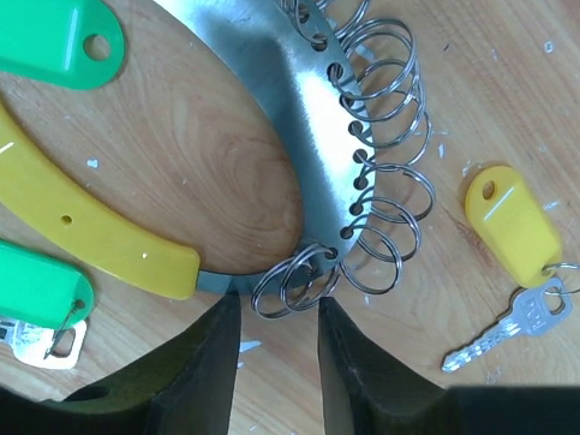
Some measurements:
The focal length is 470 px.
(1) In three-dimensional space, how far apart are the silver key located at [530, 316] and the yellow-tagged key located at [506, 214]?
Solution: 0.049 meters
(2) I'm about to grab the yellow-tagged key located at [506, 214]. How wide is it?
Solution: 0.022 meters
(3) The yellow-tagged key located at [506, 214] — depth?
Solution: 0.147 meters
